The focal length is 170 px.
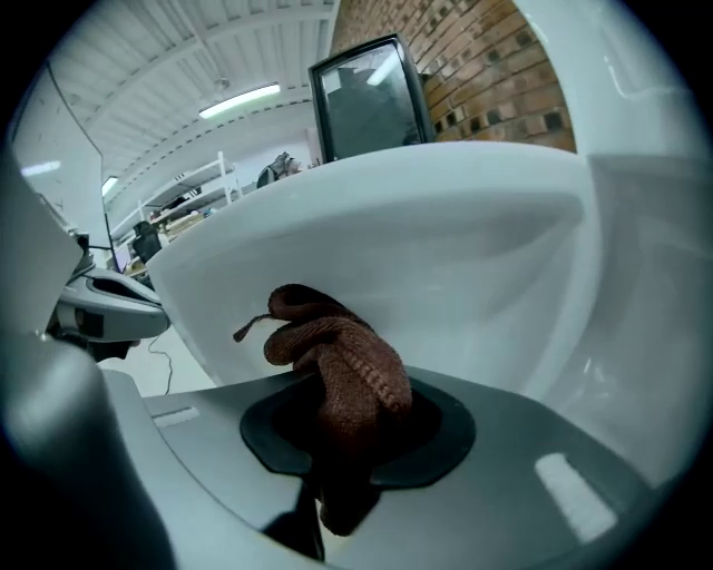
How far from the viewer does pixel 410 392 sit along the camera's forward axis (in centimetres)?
6.8

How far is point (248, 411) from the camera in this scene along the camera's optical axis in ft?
0.157

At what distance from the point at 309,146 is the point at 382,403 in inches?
156.70

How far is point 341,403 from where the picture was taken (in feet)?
0.211

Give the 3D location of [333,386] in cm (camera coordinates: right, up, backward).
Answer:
(-1.2, -4.9, -7.0)

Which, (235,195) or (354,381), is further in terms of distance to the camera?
(235,195)

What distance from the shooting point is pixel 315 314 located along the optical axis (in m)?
0.104

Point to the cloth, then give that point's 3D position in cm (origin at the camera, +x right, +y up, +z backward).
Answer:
(340,372), at (-0.9, -4.3, -7.4)

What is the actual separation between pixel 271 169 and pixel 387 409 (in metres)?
2.201

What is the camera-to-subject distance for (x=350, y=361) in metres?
0.074

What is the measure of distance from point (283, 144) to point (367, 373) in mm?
4050

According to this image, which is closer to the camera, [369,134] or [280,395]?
[280,395]

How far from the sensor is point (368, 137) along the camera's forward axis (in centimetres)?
46.2

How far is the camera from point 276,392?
0.061m

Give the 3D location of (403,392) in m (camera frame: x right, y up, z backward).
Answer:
(0.020, -0.050, -0.066)

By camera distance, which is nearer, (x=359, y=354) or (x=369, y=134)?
(x=359, y=354)

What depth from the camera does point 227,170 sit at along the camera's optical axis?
2280 millimetres
